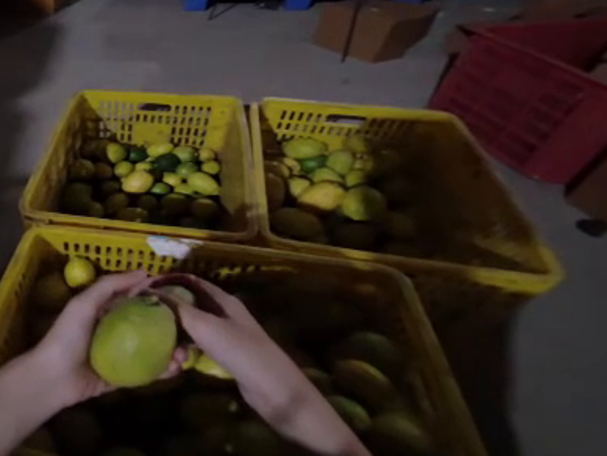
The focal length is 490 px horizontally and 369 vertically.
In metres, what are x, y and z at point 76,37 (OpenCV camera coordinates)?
(-0.763, -0.946, 1.655)

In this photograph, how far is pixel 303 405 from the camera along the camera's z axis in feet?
1.151

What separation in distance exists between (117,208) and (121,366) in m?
0.713

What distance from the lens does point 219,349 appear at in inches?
14.03

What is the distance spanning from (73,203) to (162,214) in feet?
0.602

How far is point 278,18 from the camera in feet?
6.878

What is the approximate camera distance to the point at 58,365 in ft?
1.044

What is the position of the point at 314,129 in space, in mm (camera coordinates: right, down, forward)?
(32, -273, 1161)

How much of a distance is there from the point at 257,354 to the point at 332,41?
1.946 meters

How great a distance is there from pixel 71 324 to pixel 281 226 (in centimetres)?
74.5

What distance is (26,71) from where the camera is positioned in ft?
4.643

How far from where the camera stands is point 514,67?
4.950 ft

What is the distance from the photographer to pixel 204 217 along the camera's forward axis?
1.026 m

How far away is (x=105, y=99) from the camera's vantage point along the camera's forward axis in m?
1.002

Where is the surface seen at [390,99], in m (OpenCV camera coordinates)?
(0.270, -0.548, 1.837)

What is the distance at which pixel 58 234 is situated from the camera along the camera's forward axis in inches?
25.71
